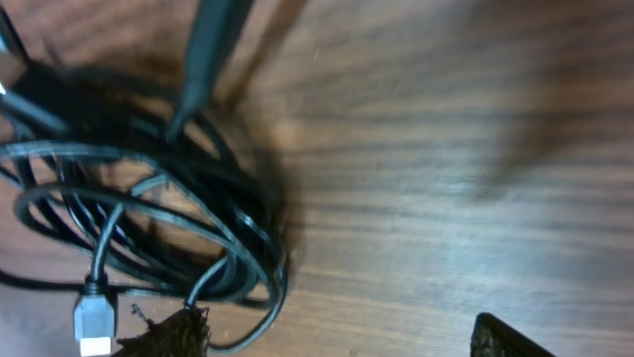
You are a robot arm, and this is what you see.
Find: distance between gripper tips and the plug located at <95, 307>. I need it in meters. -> The fingertips are 0.129 m from the plug located at <95, 307>.
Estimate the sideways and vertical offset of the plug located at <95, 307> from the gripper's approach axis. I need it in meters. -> To line the gripper up with the plug located at <95, 307> in its own frame, it should move 0.110 m to the left and 0.040 m down.
